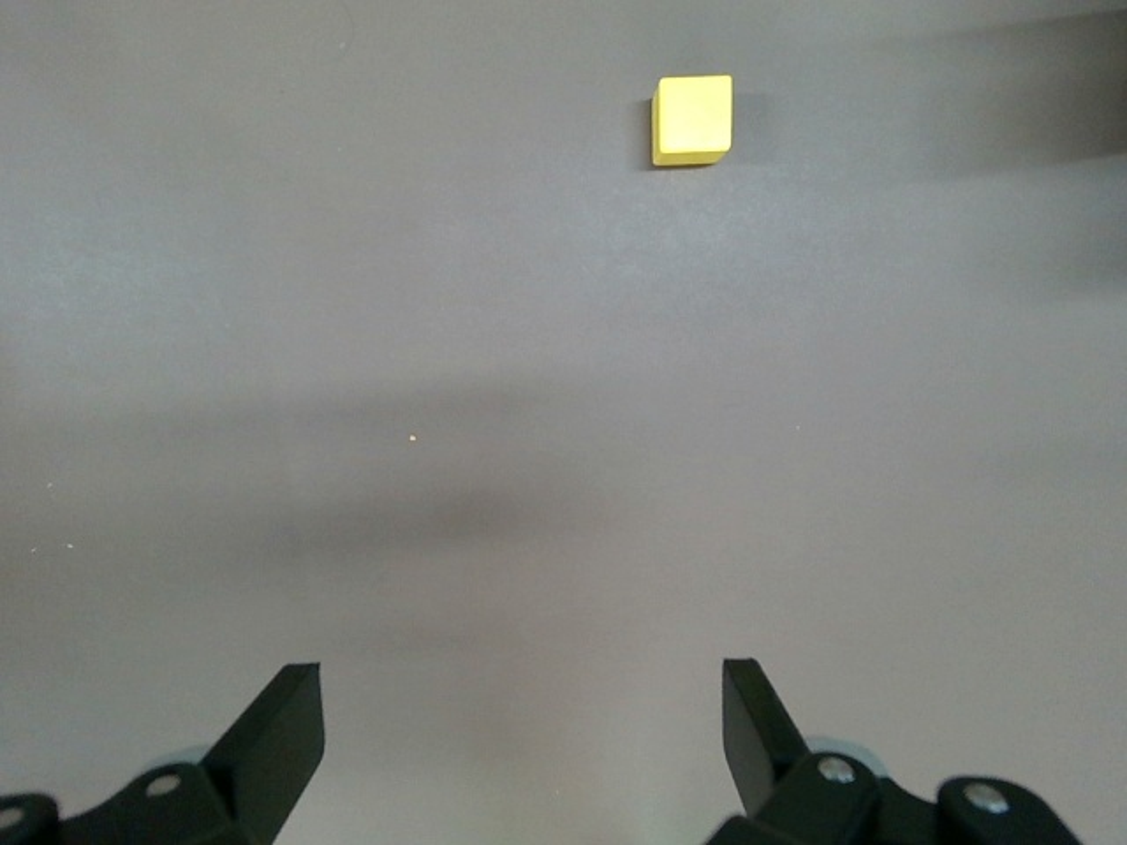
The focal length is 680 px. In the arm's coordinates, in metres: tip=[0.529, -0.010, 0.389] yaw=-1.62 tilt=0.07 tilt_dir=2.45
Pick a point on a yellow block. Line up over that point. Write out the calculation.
Yellow block: pixel (691, 104)
Where the gripper would land: (569, 416)
Offset right in the image ≈ 0.088 m
Offset up in the image ≈ 0.223 m
Image right, in the arm's axes = (cos(yaw), sin(yaw)) = (cos(-1.62), sin(-1.62)) = (-0.049, -0.999)
Image up, in the arm's axes = (-sin(yaw), cos(yaw)) = (0.999, -0.049)
Move = offset right × image right + offset up × image up = 0.088 × (-0.049, -0.999) + 0.223 × (0.999, -0.049) = (0.218, -0.099) m
Target = tip + move = (0.529, -0.010) + (0.218, -0.099) = (0.747, -0.109) m
Distance to move = √(0.218² + (-0.099)²) = 0.239 m
Lined up already (within 0.02 m)? 0.239 ≥ 0.02, so no
